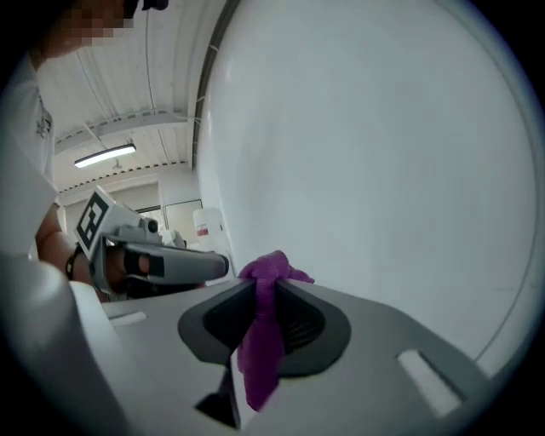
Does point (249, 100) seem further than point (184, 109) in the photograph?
No

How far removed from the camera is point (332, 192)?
256 mm

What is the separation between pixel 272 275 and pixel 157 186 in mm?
4840

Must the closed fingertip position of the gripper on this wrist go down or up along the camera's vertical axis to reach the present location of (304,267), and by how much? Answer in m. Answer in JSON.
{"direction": "down", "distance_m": 0.107}

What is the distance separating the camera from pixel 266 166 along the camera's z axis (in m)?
0.44

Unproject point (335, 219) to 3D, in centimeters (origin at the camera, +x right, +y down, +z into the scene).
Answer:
(13.7, 0.7, 26.2)

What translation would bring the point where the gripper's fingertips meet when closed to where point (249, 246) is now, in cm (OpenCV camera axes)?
(-12.8, 12.7, 63.5)

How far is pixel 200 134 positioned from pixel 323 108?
2395 millimetres

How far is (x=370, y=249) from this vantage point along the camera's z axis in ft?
0.68

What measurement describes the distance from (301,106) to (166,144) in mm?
3453

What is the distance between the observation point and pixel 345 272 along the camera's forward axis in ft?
0.86

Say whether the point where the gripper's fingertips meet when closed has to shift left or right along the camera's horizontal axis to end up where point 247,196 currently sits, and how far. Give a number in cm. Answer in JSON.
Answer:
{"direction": "left", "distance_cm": 12.0}

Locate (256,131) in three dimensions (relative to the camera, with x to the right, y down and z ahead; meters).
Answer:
(-0.062, -0.325, 0.440)

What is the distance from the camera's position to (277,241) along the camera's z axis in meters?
0.48

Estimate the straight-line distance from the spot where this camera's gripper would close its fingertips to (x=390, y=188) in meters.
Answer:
0.23

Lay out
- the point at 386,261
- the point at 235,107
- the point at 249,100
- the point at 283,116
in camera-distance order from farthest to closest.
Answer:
1. the point at 235,107
2. the point at 249,100
3. the point at 283,116
4. the point at 386,261

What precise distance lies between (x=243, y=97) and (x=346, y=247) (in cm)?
71.5

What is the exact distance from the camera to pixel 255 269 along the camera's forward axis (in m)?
0.10

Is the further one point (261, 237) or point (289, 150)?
point (261, 237)

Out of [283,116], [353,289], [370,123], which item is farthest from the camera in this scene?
[283,116]

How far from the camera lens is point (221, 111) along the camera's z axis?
29.35 inches

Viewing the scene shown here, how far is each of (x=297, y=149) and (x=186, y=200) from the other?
3.91 m

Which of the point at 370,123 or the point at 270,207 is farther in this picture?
the point at 270,207

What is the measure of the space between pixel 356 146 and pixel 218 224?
1326 millimetres

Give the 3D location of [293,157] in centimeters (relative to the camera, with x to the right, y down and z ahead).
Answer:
(5.5, -15.6, 32.6)

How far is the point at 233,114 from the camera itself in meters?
0.59

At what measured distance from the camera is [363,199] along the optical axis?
20.6 cm
